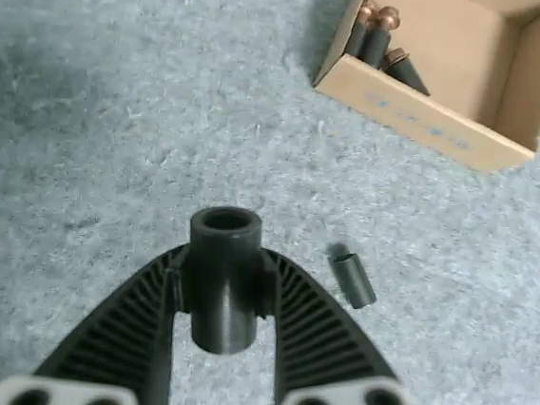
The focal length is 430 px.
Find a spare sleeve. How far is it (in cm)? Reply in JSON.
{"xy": [350, 278], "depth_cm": 28.8}
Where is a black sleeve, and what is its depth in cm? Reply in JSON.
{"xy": [223, 280], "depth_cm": 11.3}
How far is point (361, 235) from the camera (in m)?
0.312
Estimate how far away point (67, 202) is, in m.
0.275
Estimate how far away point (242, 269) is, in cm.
11.4
